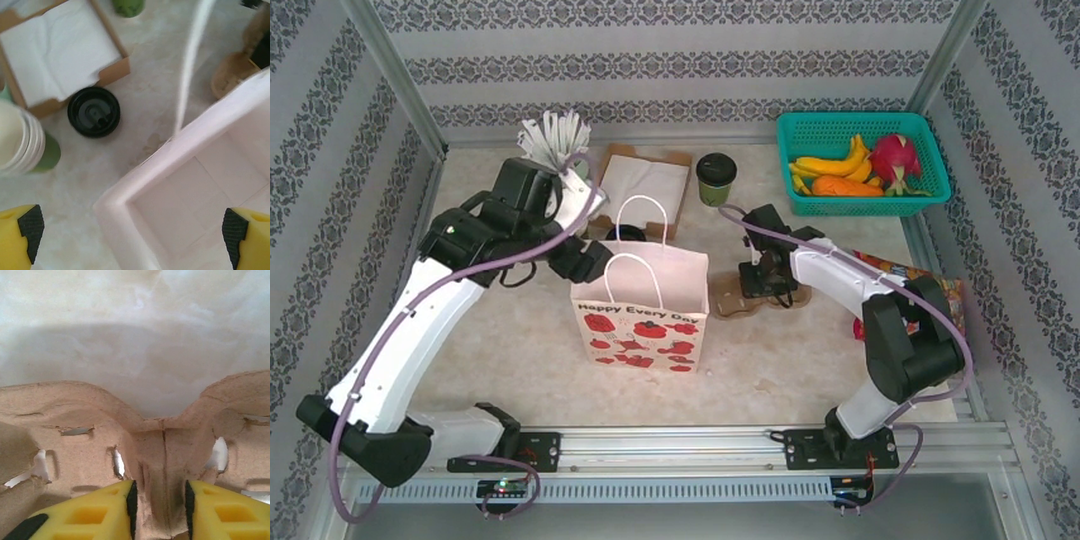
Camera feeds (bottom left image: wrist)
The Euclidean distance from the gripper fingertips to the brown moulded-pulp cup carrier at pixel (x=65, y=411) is 5.3 centimeters.
